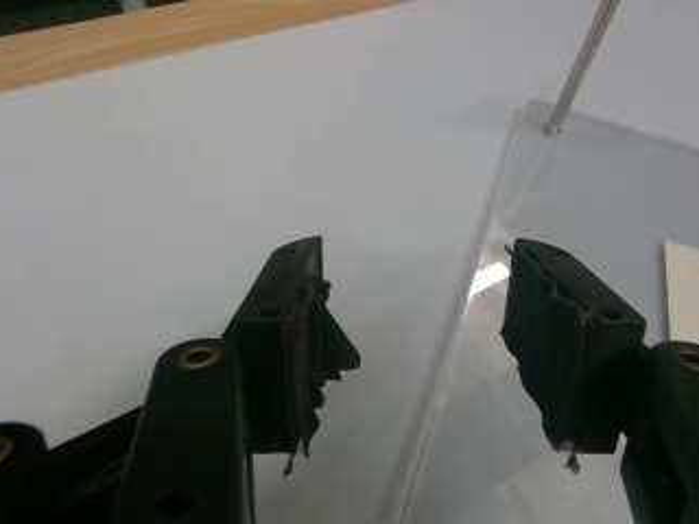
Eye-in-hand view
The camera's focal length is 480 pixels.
Figure out the depth difference between the pin at 579,66 and the closer spot at 466,308
Answer:
Around 0.031 m
Measure how far the pin at 579,66 and the spot at 348,132 are from each other.
Answer:
Around 0.103 m
So which is further, the spot at 315,33 or the spot at 348,132?
Answer:
The spot at 315,33
Tell me the distance from the camera to the spot at 269,167.
Answer:
Around 0.203 m
Which is farther away in this picture, the spot at 289,324 or the spot at 684,215?
Answer:
The spot at 684,215
Give me the range from the camera to the spot at 636,267.
Answer:
Around 0.177 m
Estimate, in the real 3D scene, the distance from the spot at 466,308 to the spot at 289,324.
Answer:
Around 0.103 m
